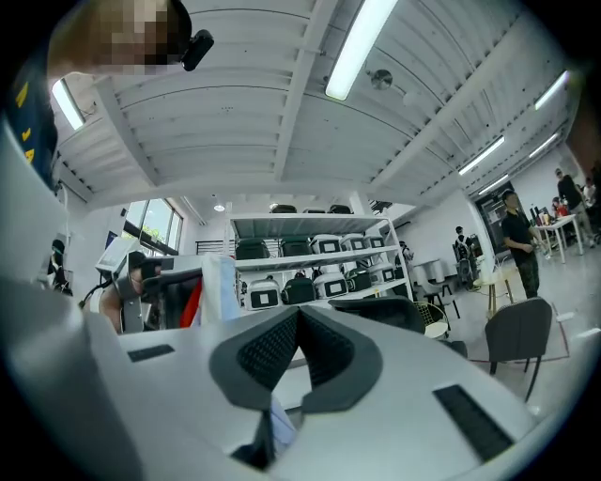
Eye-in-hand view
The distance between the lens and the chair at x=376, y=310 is 0.36 m.
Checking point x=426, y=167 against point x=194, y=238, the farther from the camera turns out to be point x=194, y=238.
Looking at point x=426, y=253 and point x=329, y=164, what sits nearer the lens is point x=329, y=164.
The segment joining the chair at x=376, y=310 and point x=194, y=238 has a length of 8.90 m.
